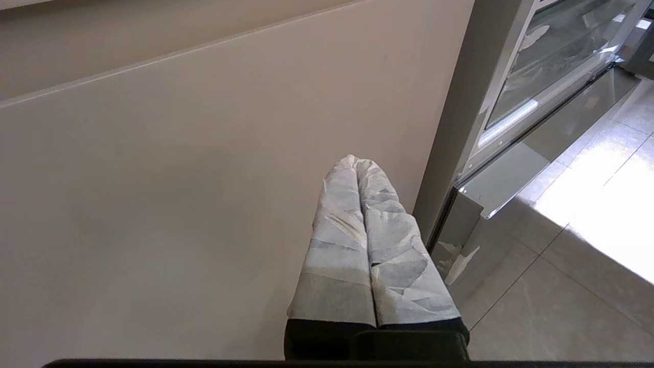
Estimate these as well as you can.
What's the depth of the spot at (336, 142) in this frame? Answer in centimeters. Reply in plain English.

The camera sees the spot at (336, 142) at a depth of 29.5 centimeters.

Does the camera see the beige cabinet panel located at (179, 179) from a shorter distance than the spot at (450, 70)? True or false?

true

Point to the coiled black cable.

I can't find the coiled black cable in this picture.

